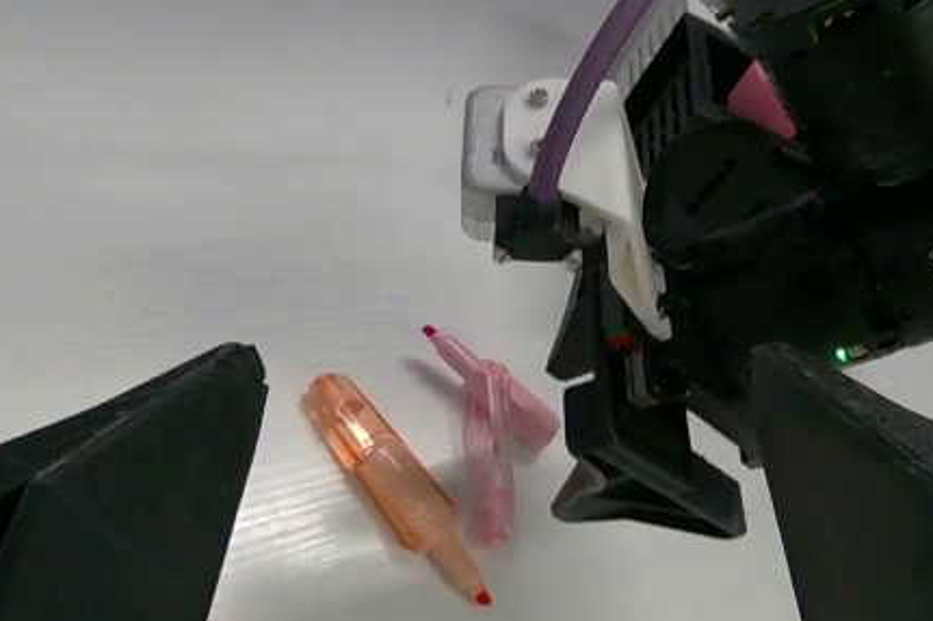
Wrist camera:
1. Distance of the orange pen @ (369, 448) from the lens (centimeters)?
The camera is 35.0 centimeters from the orange pen @ (369, 448).
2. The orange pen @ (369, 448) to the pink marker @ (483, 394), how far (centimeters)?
Around 6.4 centimeters, point to point.
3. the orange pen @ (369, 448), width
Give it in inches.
Maybe 1.0 inches.
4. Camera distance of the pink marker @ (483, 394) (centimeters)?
39.2 centimeters.
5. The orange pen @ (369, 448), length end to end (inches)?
Roughly 4.6 inches at its longest.
